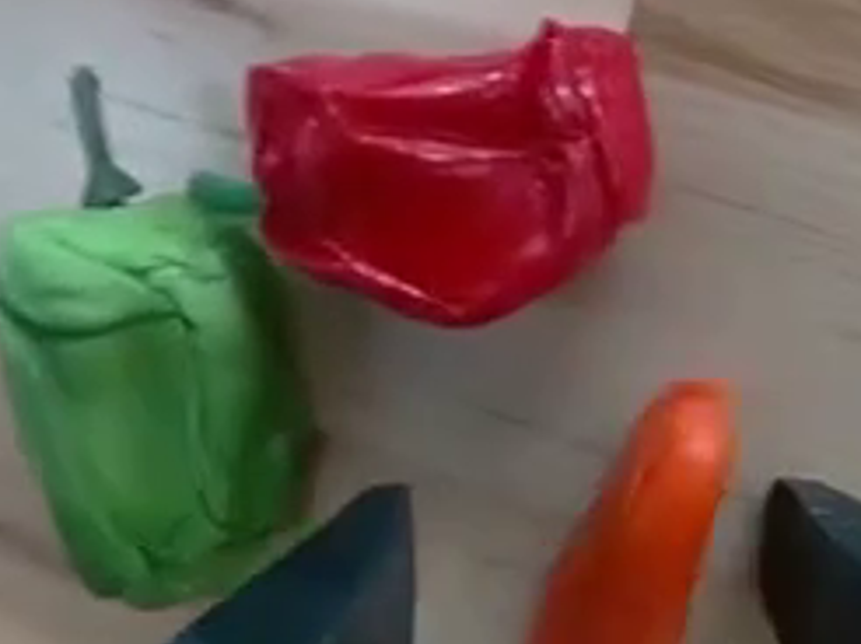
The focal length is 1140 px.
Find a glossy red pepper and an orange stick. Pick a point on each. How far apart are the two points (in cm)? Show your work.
Glossy red pepper: at (446, 162), depth ≈ 9.0 cm
Orange stick: at (593, 624), depth ≈ 10.6 cm
Gap in the image plane ≈ 4.2 cm
Depth gap = 10.6 - 9.0 = 1.6 cm
Total distance = √(gap in the image plane² + depth gap²) = √(4.2² + 1.6²) = 4.5 cm
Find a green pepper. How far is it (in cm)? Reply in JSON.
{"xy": [155, 390], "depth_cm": 10.1}
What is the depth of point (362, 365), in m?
0.117
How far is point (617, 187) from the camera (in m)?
0.091
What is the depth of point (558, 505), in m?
0.114
